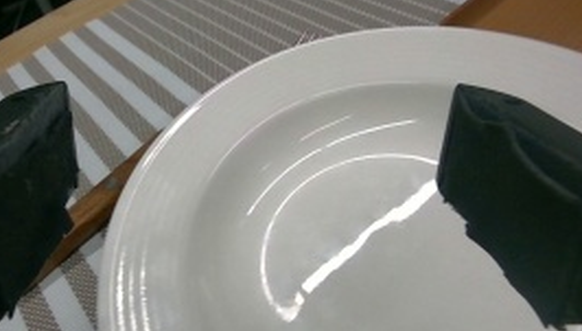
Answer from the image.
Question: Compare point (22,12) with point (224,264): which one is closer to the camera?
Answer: Point (224,264).

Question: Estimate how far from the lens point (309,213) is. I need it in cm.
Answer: 20.4 centimetres.

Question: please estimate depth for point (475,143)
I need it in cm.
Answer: 9.4 centimetres.

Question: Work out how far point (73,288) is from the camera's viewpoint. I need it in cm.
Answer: 19.8 centimetres.

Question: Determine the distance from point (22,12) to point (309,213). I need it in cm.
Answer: 168.1 centimetres.

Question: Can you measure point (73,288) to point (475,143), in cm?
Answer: 17.5 centimetres.

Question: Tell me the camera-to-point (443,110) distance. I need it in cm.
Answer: 21.4 centimetres.

